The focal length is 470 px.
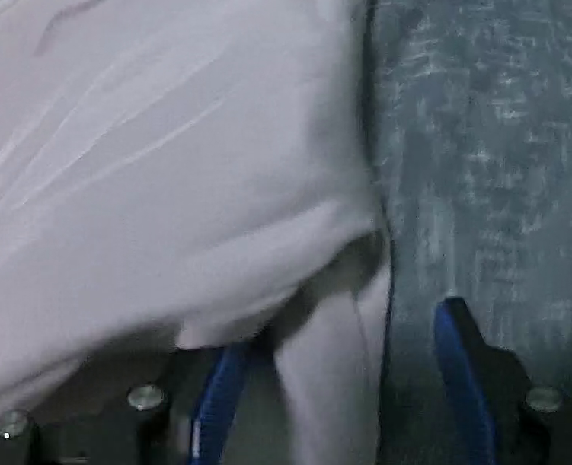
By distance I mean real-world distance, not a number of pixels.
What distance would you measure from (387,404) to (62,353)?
86 millimetres

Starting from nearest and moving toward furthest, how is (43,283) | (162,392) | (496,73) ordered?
(162,392), (43,283), (496,73)

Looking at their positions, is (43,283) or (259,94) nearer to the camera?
(43,283)

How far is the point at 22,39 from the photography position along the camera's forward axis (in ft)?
0.52

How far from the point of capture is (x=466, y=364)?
0.09 metres

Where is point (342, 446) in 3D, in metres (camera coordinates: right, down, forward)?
(0.012, 0.052, 0.106)

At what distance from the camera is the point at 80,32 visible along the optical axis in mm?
157

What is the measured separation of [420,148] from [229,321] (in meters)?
0.09

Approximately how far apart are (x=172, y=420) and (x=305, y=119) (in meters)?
0.08

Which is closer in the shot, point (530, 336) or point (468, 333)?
point (468, 333)

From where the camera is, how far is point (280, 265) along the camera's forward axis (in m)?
0.11

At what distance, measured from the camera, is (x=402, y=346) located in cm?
12.9

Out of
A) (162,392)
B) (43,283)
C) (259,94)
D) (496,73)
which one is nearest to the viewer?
(162,392)

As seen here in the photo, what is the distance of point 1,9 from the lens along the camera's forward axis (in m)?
0.20

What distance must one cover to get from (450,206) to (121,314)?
10.2 centimetres

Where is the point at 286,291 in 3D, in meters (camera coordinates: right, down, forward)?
(0.000, 0.014, 0.111)

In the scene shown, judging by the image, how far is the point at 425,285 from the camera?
5.28 inches

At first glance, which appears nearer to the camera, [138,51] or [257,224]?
[257,224]

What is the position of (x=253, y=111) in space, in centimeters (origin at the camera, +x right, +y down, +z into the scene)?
(-1.0, -3.4, 12.9)

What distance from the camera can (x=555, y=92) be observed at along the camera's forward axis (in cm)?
15.4

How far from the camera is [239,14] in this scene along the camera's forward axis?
14.9cm

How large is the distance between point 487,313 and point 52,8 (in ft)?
0.64

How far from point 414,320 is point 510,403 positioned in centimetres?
5.4
